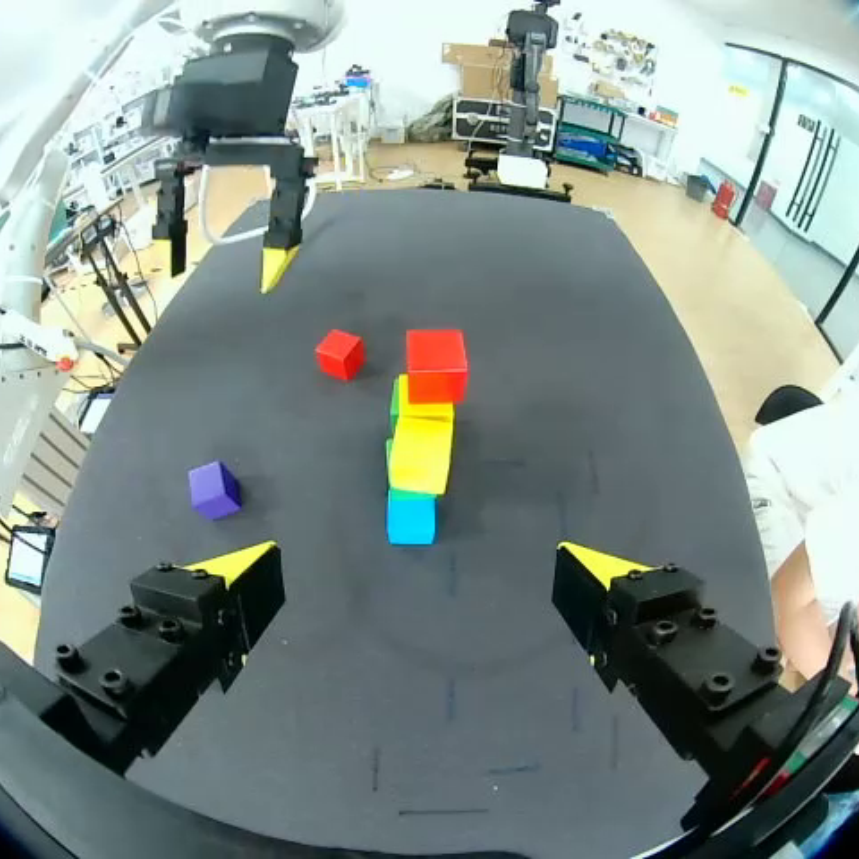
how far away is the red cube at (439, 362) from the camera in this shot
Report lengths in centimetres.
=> 19.1 cm
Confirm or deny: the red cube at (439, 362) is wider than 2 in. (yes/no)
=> no
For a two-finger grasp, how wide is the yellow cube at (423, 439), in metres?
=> 0.030 m
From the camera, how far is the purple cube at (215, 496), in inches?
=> 9.1 in
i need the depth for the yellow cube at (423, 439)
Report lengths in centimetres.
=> 19.8 cm
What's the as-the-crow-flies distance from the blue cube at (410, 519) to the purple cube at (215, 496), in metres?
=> 0.139 m
